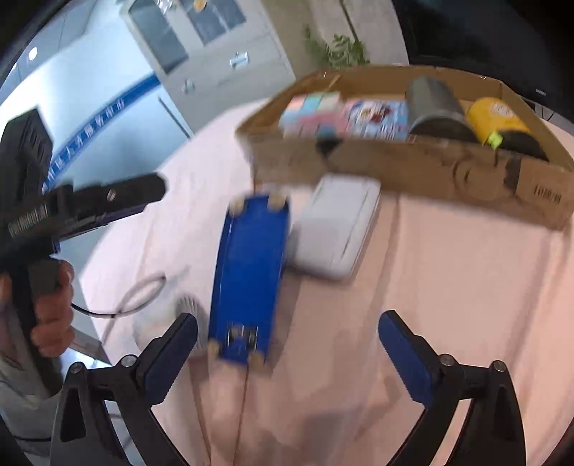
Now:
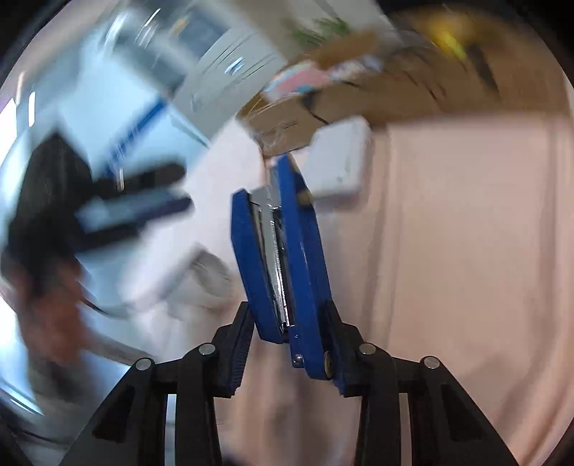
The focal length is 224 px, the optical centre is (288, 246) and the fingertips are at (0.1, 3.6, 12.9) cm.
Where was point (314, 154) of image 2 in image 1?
[315, 208]
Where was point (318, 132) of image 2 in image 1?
[325, 178]
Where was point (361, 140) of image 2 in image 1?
[369, 210]
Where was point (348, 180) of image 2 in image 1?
[342, 259]
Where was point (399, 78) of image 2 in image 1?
[428, 153]
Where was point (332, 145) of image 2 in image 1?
[336, 204]
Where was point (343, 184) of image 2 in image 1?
[336, 264]
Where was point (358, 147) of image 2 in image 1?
[364, 218]
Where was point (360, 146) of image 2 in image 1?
[366, 218]
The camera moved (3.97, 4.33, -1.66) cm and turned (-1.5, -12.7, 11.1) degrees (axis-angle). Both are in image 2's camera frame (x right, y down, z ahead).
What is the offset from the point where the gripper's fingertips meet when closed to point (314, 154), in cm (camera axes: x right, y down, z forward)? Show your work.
Match in image 1: (315, 208)
Lens distortion: small
Corrected for the turn = (315, 208) rotated by (1.5, 12.7, -11.1) degrees = (359, 190)
Shift in x = 359 - 314 = 45 px
Pixels from centre = 359 - 288 = 71 px
Depth = (focal length * move right - pixels from centre * move ahead) / shift = (224 * 3.97 - 71 * (-1.66)) / 45 = (889.28 - (-117.86)) / 45 = 1007.14 / 45 = 22.4 cm
Right of the camera ~ 2.8 cm
Down from the camera ~ -9.9 cm
From the fingertips = (right, down, depth) - fingertips = (2.8, -9.9, 22.4) - (0.1, 3.6, 12.9) = (2.7, -13.5, 9.5) cm
Between the fingers? no
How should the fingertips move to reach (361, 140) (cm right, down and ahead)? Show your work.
Match in image 1: (369, 210)
Lens distortion: significant, but it mostly cancels in the depth
Corrected for the turn = (369, 210) rotated by (1.5, 12.7, -11.1) degrees = (421, 178)
Shift in x = 421 - 361 = 60 px
Pixels from centre = 421 - 288 = 133 px
Depth = (focal length * move right - pixels from centre * move ahead) / shift = (224 * 3.97 - 133 * (-1.66)) / 60 = (889.28 - (-220.78)) / 60 = 1110.06 / 60 = 18.5 cm
Right of the camera ~ 6.9 cm
Down from the camera ~ -10.0 cm
From the fingertips = (right, down, depth) - fingertips = (6.9, -10.0, 18.5) - (0.1, 3.6, 12.9) = (6.8, -13.6, 5.6) cm
Between the fingers? no
